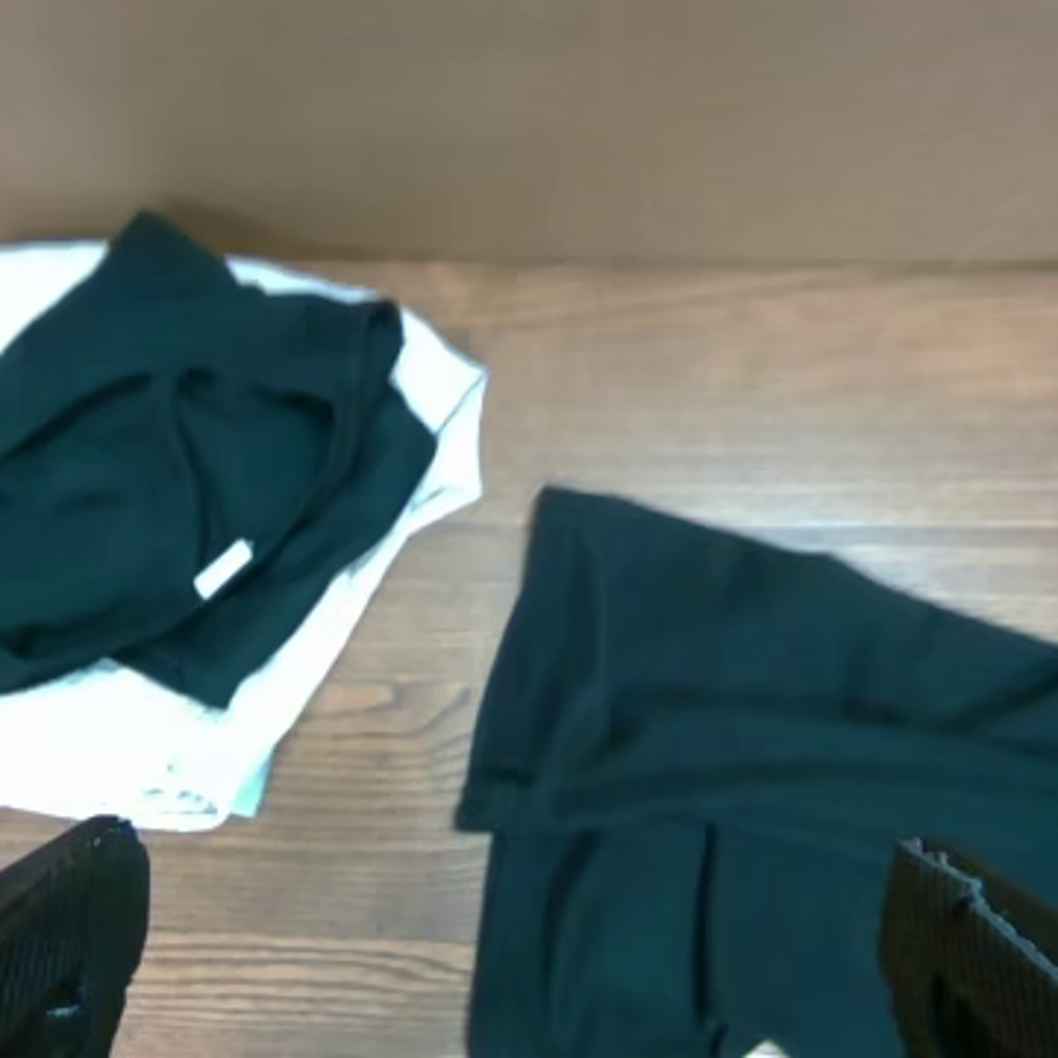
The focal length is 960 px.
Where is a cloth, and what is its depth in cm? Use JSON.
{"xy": [95, 745], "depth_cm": 41.5}
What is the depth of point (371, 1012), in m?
0.449
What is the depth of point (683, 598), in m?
0.502
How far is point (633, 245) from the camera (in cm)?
54.6
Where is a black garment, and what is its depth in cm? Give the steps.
Location: (186, 424)
Opposite edges: (19, 335), (302, 618)
Size in the image = √((302 − 19)² + (618 − 335)²) = 400 px
True size ≈ 17.9 cm
Depth = focal length × true size / size in the image = 960 × 17.9 / 400 = 43.0 cm
